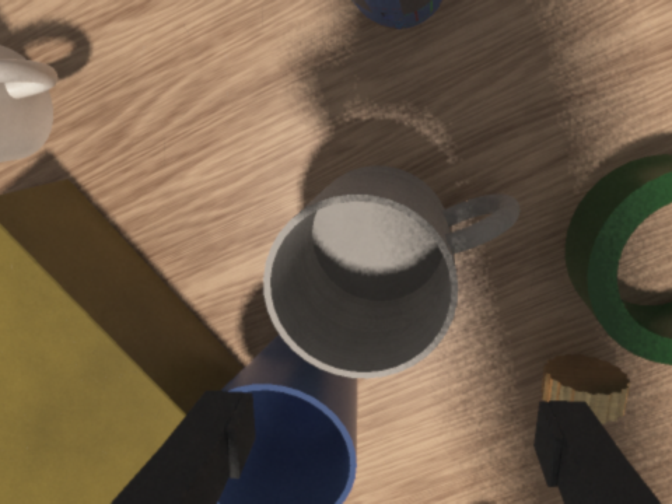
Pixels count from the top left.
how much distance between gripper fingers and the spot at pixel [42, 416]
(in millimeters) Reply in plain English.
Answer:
Distance from the fingertips to the spot at pixel [42, 416]: 254 mm.
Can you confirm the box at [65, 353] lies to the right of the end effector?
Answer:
No.
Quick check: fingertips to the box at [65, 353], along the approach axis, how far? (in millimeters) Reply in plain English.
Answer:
Depth-wise, along the approach, the box at [65, 353] lies in front of the fingers by 137 mm.
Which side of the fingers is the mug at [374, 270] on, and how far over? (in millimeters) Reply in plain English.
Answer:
Relative to the jaws, the side-to-side position of the mug at [374, 270] is 16 mm left.
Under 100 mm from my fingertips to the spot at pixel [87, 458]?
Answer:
No.
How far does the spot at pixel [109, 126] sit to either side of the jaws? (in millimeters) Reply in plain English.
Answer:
I need to move sideways to line up with the spot at pixel [109, 126], and the move is 169 mm left.
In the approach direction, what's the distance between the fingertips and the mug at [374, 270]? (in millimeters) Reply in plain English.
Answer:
The along-axis distance from the fingertips to the mug at [374, 270] works out to 196 mm.
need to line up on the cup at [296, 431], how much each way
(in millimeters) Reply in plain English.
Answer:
Centering the claw on the cup at [296, 431] means moving it 63 mm left and 126 mm down.
